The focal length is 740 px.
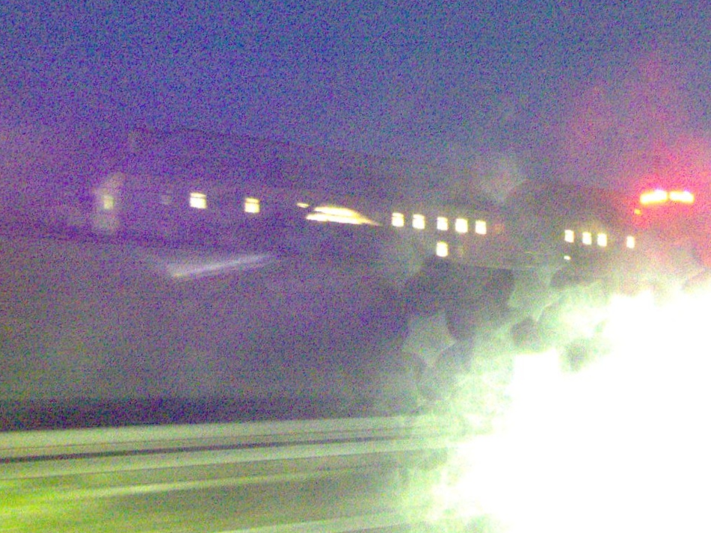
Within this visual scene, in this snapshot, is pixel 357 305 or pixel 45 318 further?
pixel 357 305

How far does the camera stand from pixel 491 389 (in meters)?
7.89

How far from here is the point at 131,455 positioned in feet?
17.4

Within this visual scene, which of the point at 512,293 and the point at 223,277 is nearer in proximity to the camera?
the point at 223,277

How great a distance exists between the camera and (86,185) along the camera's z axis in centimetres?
630

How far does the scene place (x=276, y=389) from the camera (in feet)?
22.7

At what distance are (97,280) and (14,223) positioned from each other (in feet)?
2.38

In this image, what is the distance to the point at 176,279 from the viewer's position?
6558 millimetres

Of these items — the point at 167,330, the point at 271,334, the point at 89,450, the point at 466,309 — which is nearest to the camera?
the point at 89,450

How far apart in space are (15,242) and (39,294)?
0.42 meters

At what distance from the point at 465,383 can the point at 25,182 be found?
453cm

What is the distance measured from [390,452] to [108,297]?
3.06m

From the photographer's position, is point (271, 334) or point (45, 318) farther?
point (271, 334)

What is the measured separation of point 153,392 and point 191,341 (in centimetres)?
52

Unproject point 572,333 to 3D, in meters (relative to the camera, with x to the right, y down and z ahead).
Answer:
(2.57, 0.75, 8.50)

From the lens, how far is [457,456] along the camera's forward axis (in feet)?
24.0

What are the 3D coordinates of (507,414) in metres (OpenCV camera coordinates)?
(1.43, 1.33, 6.73)

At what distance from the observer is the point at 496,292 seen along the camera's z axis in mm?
8070

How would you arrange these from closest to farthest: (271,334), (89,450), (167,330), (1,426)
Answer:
(89,450) → (1,426) → (167,330) → (271,334)

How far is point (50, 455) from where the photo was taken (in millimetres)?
5135

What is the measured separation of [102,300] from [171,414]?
1092 millimetres

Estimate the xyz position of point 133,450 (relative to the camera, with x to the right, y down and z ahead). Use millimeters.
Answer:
(-1577, 1272, 5331)

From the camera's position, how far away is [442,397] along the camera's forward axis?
7.69 meters
